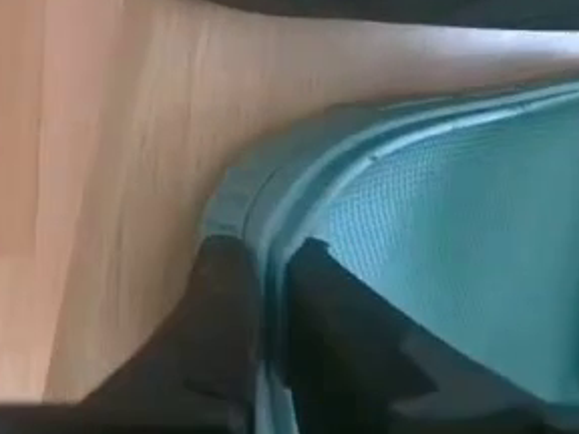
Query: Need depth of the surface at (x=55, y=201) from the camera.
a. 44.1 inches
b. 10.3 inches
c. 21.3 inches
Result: b. 10.3 inches
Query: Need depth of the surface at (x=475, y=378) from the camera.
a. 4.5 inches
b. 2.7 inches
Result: b. 2.7 inches
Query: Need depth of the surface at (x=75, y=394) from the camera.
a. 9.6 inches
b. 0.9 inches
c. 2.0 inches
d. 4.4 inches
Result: d. 4.4 inches
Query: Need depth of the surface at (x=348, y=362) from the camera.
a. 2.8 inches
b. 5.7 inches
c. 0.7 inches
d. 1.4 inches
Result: a. 2.8 inches
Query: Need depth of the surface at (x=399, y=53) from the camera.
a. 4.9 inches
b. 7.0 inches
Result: a. 4.9 inches
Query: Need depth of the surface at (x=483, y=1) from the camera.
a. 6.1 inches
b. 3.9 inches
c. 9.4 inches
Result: b. 3.9 inches
